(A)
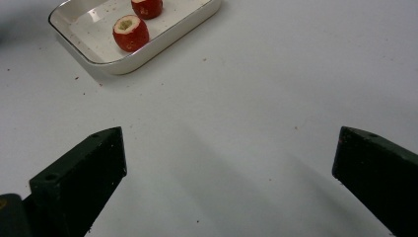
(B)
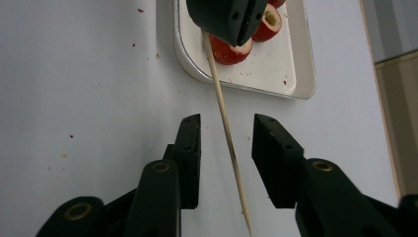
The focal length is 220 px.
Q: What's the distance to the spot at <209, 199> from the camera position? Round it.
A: 14cm
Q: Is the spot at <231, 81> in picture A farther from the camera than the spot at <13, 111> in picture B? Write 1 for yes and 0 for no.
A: 1
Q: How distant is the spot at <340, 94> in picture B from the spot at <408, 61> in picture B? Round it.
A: 132cm
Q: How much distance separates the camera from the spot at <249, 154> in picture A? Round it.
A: 13cm
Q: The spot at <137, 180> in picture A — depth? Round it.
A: 13cm
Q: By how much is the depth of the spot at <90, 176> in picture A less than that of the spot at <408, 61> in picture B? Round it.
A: 111cm
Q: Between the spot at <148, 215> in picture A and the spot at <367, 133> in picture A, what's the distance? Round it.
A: 11cm
